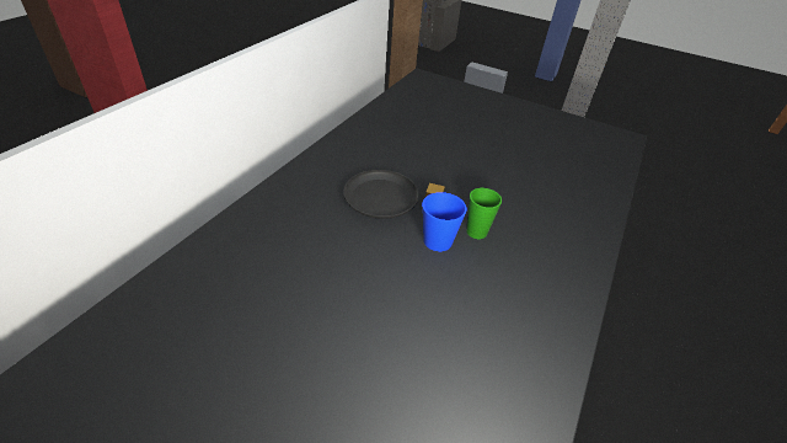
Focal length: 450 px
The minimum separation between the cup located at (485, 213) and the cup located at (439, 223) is 1.8 cm.
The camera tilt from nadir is 48°.
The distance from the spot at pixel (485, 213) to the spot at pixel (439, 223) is 10.8 cm.
